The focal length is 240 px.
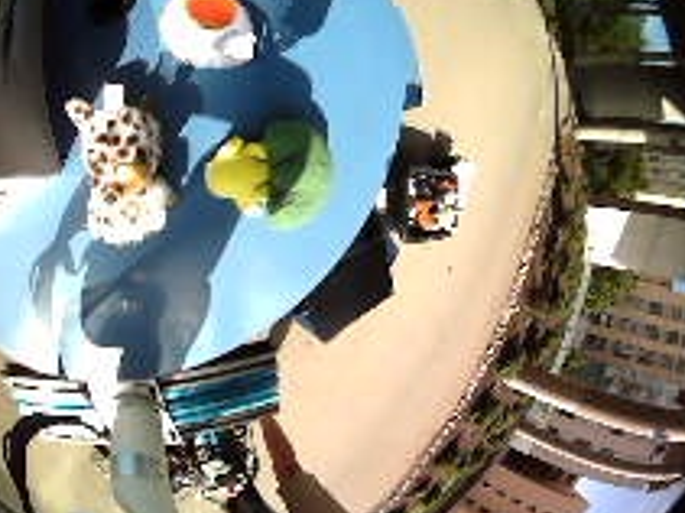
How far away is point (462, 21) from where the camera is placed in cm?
159.6

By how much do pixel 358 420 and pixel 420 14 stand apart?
345.7 cm

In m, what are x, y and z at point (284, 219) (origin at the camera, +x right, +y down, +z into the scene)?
(-0.070, -0.043, 0.286)

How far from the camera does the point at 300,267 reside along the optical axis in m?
0.40

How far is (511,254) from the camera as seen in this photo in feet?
10.79

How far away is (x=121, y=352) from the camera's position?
0.26 m

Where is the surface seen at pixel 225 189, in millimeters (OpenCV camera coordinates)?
(-140, -76, 265)

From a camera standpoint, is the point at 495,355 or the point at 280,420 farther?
the point at 495,355

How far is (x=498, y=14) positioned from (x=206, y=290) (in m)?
4.52

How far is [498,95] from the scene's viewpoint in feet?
7.24

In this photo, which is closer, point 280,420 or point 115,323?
point 115,323

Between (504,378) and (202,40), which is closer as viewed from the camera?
(202,40)

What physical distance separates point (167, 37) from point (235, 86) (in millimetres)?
112

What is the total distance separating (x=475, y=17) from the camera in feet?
5.66

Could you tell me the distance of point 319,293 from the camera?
0.79 meters

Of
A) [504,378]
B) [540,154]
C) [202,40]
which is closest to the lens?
[202,40]

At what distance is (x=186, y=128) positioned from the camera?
24.0 cm

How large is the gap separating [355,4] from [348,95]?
200 millimetres

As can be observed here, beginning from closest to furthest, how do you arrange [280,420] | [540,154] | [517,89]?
[280,420]
[517,89]
[540,154]

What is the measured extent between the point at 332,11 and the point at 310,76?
0.485ft

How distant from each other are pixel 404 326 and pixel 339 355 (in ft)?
2.07

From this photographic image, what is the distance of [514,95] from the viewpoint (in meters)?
2.49

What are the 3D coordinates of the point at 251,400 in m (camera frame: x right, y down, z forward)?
(-0.182, 0.309, 0.464)
